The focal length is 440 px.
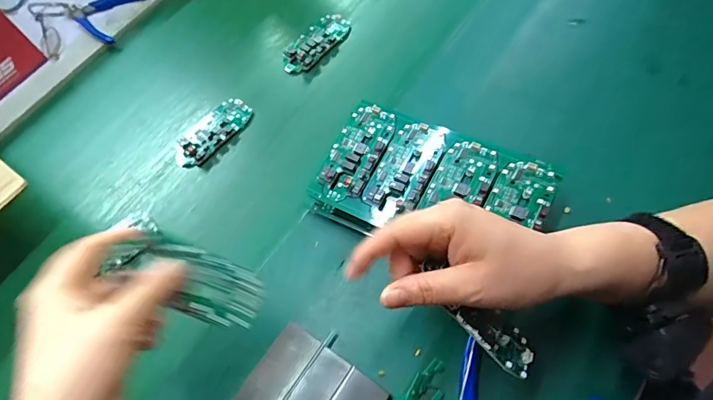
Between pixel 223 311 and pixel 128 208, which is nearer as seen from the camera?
pixel 223 311

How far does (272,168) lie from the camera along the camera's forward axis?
1.571 feet

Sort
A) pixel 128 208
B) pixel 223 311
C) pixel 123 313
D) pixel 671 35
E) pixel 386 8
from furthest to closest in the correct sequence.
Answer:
pixel 386 8
pixel 671 35
pixel 128 208
pixel 223 311
pixel 123 313

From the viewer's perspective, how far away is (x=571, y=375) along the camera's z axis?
1.071 ft

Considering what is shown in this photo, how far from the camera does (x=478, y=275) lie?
263 mm

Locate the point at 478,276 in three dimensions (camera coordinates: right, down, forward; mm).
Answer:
(72, 46, 263)

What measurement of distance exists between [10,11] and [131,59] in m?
0.22

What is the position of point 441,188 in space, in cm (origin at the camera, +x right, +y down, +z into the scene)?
(7.1, -0.9, 37.8)

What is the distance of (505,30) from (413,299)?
37.8cm

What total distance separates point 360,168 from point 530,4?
29.6 centimetres

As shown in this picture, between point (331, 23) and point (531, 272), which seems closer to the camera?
point (531, 272)

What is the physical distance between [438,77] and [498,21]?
0.10m

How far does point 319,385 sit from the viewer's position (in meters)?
0.34

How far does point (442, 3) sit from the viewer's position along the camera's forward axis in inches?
22.46

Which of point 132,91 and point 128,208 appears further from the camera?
point 132,91

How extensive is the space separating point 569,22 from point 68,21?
2.133 ft

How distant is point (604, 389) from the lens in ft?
1.04

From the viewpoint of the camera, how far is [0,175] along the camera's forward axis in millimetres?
404

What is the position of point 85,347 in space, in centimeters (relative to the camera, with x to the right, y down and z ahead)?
(-14.3, 7.8, 22.2)

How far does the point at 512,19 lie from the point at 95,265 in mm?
480

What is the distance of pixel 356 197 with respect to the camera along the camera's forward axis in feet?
1.26

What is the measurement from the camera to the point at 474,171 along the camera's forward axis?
1.245 feet

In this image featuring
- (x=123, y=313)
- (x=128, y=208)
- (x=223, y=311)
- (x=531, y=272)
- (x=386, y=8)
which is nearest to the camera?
(x=123, y=313)
